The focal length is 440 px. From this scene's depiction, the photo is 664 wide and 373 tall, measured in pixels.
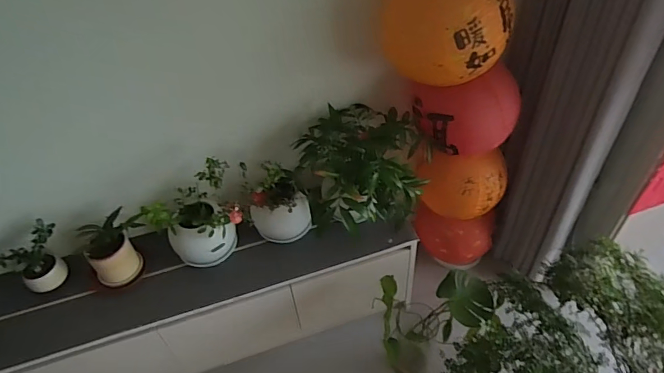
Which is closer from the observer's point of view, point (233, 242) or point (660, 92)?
point (660, 92)

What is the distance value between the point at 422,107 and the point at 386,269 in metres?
0.50

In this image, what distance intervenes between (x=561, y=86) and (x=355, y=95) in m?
0.65

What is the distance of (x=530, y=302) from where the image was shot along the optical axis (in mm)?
1126

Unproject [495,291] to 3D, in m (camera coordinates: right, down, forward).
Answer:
(0.437, 0.280, 1.170)

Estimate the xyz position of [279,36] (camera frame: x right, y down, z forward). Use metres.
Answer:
(-0.171, -0.488, 1.446)

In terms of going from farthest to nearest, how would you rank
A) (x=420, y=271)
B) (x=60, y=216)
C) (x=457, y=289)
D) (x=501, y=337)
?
(x=420, y=271) → (x=60, y=216) → (x=457, y=289) → (x=501, y=337)

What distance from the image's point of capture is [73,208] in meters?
1.29

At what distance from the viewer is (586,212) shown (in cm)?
141.0

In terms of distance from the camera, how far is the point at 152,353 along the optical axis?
1.48 metres

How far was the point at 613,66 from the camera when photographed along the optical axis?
1039 mm

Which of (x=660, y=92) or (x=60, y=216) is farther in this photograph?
(x=60, y=216)

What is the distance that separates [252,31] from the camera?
141.0 centimetres

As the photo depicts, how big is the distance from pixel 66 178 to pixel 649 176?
1635 mm

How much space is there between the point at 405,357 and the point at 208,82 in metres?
1.04

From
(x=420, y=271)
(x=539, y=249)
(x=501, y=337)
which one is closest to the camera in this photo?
(x=501, y=337)

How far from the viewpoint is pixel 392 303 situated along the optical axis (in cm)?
120.8

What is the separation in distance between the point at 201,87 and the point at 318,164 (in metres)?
0.43

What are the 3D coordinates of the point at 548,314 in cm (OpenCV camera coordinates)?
(48.9, 29.0, 98.8)

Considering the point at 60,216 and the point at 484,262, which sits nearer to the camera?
the point at 60,216

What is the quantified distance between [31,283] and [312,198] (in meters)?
0.84

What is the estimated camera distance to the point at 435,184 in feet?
4.41

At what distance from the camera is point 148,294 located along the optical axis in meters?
1.37
